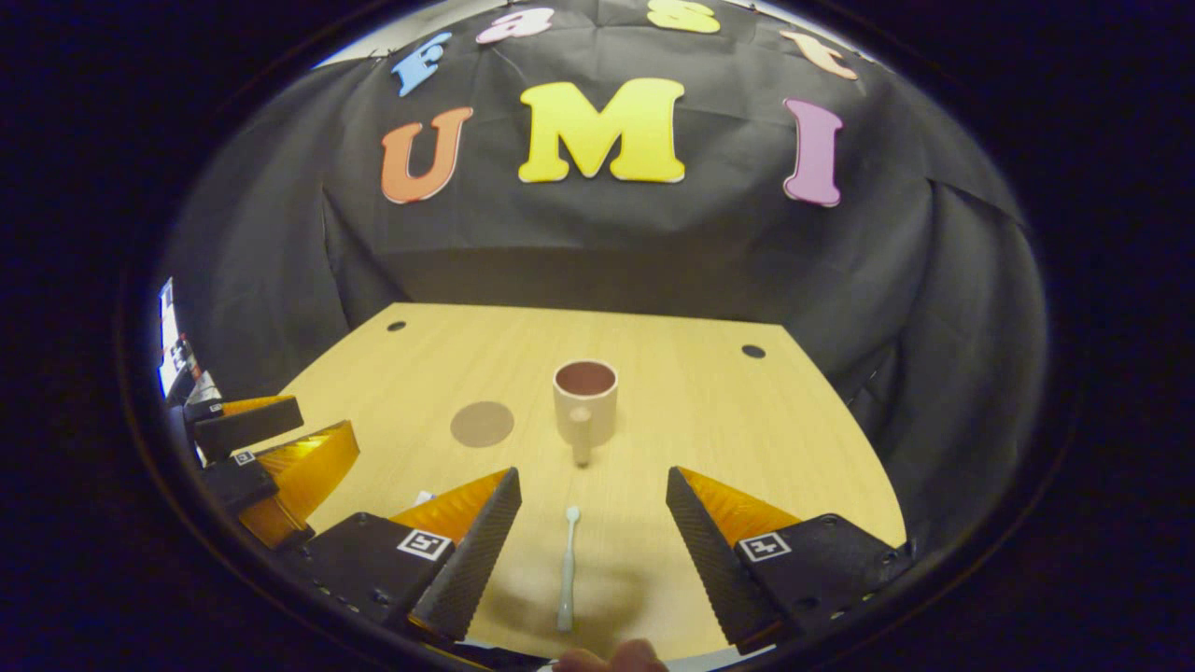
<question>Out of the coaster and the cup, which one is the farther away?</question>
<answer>The coaster</answer>
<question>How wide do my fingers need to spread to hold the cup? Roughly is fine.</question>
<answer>7 cm</answer>
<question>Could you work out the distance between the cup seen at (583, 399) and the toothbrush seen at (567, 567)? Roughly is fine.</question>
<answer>19 cm</answer>
